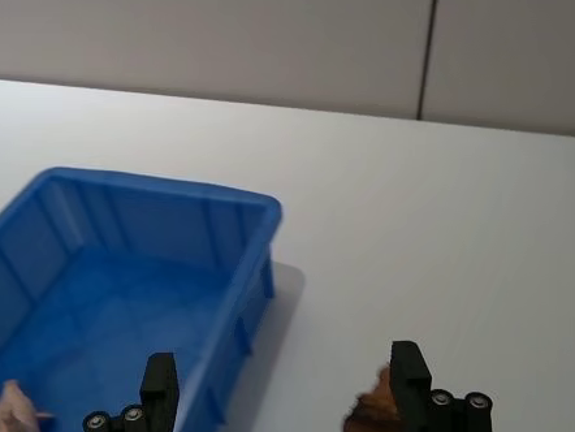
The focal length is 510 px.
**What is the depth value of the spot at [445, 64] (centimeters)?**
47.0 cm, roughly.

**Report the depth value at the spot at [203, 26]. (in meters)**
The spot at [203, 26] sits about 0.514 m away.

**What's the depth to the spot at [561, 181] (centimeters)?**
Depth: 42.2 cm.

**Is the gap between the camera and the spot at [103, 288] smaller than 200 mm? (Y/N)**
N.

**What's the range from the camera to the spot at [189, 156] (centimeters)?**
The spot at [189, 156] sits about 48.2 cm away.

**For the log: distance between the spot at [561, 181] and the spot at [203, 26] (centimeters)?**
Just about 35.8 cm.

